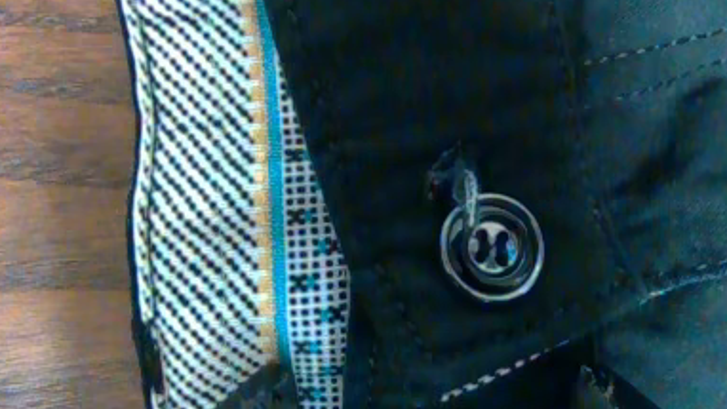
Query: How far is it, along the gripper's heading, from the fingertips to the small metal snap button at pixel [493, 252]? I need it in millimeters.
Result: 7 mm
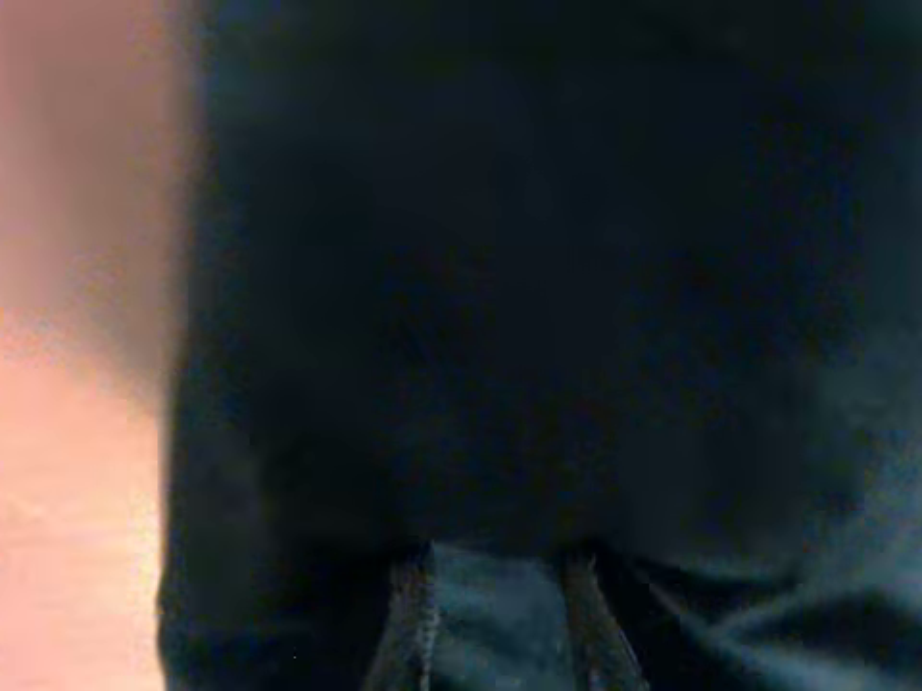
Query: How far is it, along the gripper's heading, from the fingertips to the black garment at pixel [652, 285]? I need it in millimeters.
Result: 13 mm
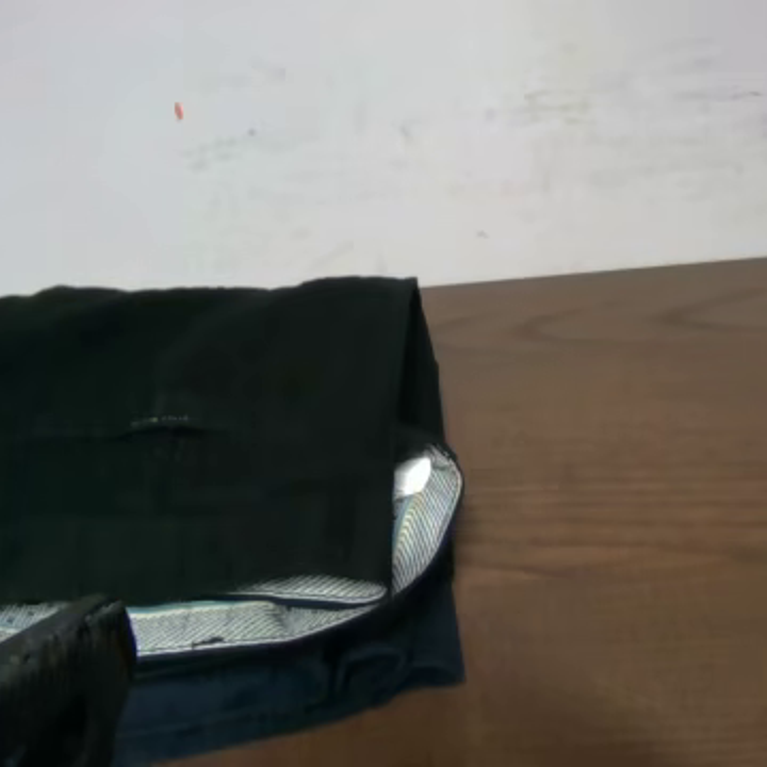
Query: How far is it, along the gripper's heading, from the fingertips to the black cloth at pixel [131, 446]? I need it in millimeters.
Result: 190 mm
